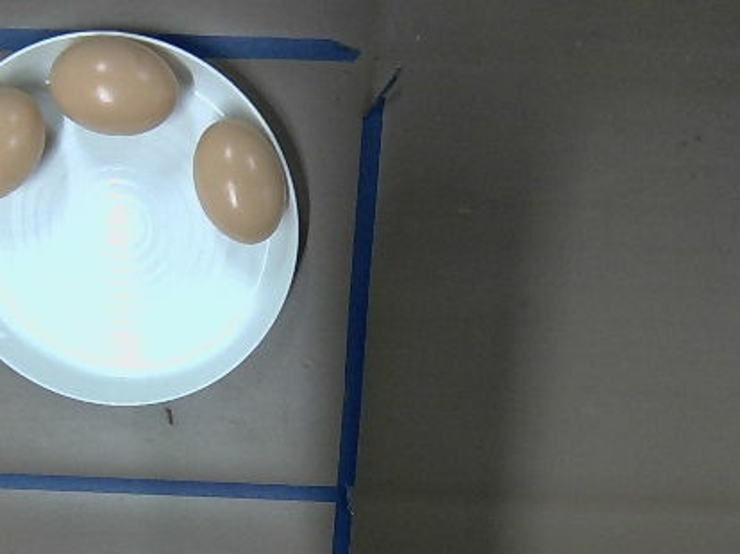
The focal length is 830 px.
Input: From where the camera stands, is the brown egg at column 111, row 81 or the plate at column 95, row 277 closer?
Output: brown egg
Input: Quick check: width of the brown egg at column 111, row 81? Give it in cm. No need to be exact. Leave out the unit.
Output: 6
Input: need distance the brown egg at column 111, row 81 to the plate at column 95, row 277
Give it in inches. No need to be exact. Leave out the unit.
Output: 4
